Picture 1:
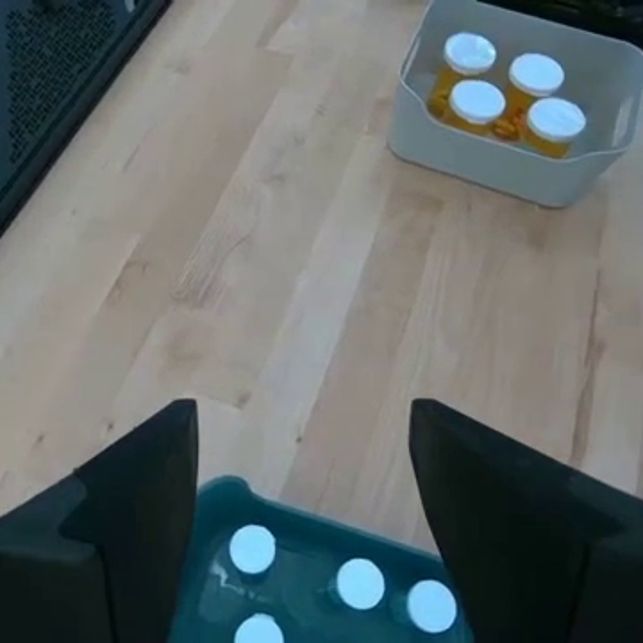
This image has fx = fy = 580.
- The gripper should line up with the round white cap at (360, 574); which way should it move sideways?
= right
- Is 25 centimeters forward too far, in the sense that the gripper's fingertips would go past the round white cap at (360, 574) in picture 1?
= Yep.
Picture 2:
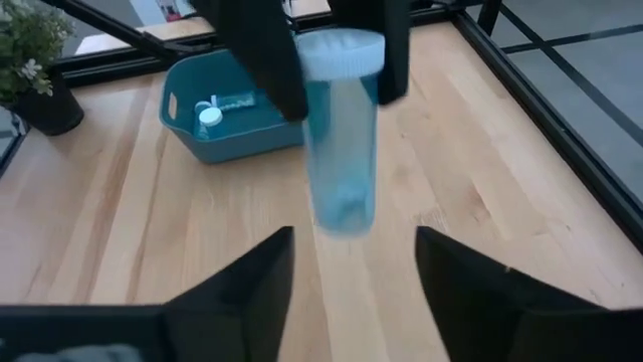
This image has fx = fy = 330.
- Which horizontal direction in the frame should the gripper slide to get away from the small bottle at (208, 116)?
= right
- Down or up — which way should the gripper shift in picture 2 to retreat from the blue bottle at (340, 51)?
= down
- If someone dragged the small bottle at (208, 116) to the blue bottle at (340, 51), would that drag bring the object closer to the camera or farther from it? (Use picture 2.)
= closer
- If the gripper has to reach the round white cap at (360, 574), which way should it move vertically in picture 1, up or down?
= down
